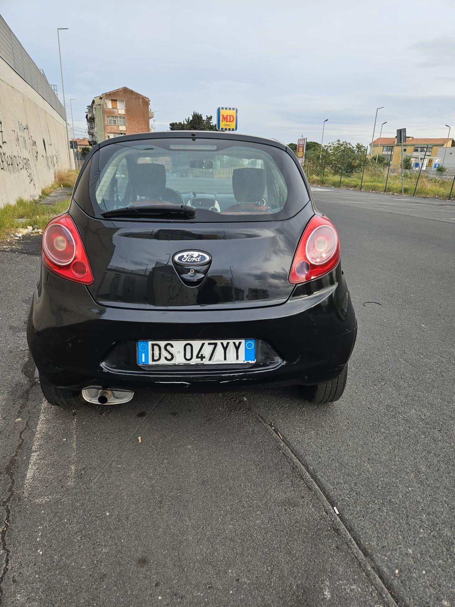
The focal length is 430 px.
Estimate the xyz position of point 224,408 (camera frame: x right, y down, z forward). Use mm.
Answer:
(-21, 639, 2594)

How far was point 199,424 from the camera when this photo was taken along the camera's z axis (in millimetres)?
2426

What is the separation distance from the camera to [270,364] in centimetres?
205

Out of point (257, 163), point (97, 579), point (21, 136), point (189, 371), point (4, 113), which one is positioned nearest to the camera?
point (97, 579)

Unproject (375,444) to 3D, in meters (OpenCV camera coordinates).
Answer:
(0.79, 0.76, 2.29)

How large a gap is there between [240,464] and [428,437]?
107 cm

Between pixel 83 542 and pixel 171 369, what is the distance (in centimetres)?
77

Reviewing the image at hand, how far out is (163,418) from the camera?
248cm

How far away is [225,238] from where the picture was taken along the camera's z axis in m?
2.02

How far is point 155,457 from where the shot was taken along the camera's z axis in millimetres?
2156

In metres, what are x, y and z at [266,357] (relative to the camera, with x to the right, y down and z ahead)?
(0.19, 0.26, 2.04)

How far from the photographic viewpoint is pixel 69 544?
5.42 ft

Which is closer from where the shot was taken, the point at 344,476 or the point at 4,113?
the point at 344,476

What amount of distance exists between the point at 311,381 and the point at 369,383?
971 mm

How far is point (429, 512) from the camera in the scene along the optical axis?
182 cm

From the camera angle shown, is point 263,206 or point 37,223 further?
point 37,223

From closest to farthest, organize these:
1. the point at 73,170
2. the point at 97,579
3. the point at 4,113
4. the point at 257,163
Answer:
1. the point at 97,579
2. the point at 257,163
3. the point at 4,113
4. the point at 73,170

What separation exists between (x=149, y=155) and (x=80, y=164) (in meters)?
60.2

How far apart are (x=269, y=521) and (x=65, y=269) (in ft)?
4.79

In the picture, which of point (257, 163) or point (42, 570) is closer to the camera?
point (42, 570)

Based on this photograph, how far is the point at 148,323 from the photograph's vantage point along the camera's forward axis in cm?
192

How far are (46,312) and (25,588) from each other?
1133 millimetres

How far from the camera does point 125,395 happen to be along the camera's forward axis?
2.30m
